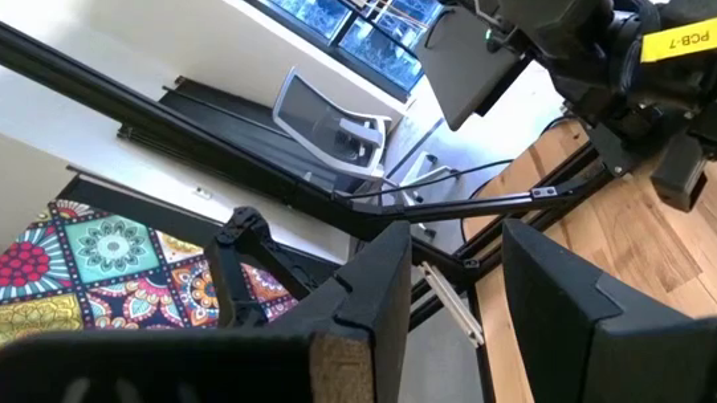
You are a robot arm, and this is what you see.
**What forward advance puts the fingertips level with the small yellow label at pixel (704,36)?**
13.7cm.

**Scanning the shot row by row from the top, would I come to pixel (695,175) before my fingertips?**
Yes.

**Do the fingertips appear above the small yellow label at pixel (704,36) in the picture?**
No.

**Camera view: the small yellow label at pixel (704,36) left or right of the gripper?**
Right.

